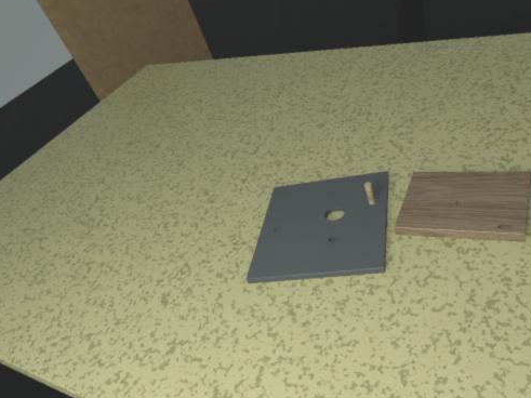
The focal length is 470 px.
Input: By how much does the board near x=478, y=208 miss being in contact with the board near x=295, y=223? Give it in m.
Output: 0.010
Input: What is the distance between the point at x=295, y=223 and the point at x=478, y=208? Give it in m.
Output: 0.218
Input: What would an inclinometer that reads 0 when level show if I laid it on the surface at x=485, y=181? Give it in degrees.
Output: 0
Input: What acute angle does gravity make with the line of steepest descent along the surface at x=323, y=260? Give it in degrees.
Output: 90
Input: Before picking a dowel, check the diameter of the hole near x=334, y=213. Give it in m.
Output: 0.026
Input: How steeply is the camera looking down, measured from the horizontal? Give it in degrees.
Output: 34
